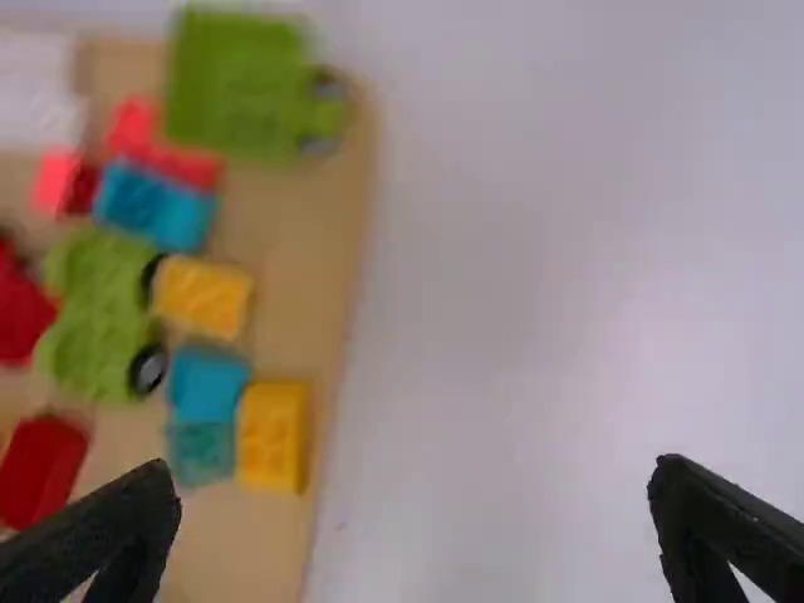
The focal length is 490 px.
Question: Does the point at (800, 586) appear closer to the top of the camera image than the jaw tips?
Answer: No.

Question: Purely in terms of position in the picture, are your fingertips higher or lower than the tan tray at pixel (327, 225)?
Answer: Lower.

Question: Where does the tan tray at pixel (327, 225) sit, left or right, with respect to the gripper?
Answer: Left.

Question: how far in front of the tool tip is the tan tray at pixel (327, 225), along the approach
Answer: Approximately 0.183 metres.

